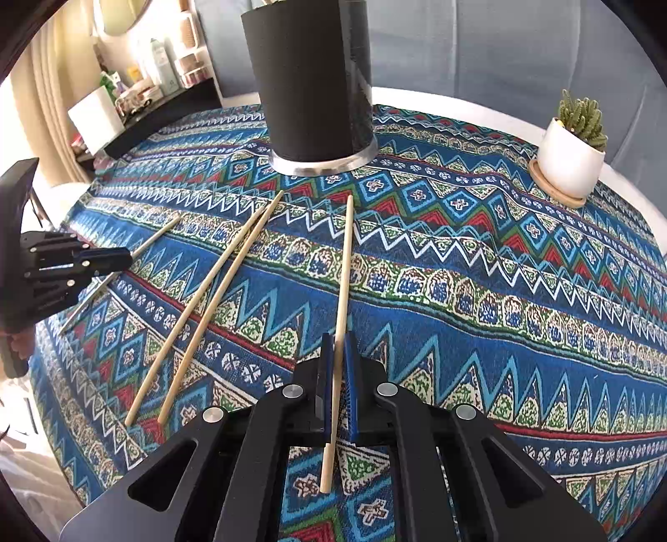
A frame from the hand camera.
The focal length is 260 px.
<question>Camera-to-black holder at 308,84 range?</question>
<answer>6.1 inches</answer>
<question>From where this photo was taken, how far away is the point at 166,357?</question>
<answer>5.3 inches</answer>
<question>Judging from the image, how far is the black holder at 308,84 from the point at 407,158?</question>
<answer>4.8 inches</answer>
<question>Along the viewing direction, how far away is the point at 476,165?</question>
<answer>8.5 inches</answer>
